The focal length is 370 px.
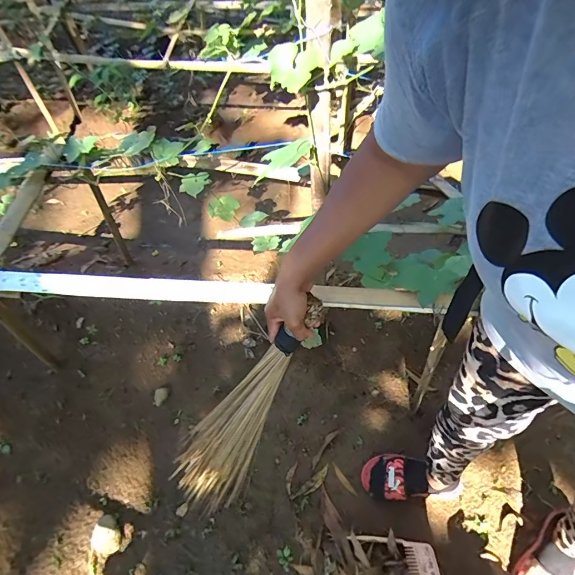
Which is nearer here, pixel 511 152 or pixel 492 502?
pixel 511 152

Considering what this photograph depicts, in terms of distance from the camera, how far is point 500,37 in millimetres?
182

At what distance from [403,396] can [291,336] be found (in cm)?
70.1

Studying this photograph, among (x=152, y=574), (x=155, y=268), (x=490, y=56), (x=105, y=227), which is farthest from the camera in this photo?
(x=105, y=227)

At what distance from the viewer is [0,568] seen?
95.7 cm

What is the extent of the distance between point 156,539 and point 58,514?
293mm

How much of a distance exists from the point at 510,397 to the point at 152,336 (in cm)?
112.8

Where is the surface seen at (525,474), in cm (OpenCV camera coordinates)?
(67.1, 52.7, 104.2)

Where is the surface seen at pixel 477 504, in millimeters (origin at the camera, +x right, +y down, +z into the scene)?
(517, 591, 1005)

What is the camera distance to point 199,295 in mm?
783

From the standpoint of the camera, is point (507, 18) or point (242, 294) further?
point (242, 294)

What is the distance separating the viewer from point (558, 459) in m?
1.06

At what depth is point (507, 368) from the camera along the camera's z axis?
1.818 feet

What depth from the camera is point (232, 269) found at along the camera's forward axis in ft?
5.04

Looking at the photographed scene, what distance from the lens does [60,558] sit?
3.158 feet

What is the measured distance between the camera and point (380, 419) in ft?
3.69

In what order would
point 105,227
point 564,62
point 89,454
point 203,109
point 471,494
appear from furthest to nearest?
point 203,109
point 105,227
point 89,454
point 471,494
point 564,62

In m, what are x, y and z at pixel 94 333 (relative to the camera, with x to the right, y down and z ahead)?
(-0.696, 0.165, 1.330)

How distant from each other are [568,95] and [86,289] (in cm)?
86.5

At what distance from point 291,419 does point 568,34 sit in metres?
1.13

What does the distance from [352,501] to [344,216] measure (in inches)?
33.99

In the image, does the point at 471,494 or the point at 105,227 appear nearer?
the point at 471,494

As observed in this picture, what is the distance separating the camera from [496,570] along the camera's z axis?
3.012 ft
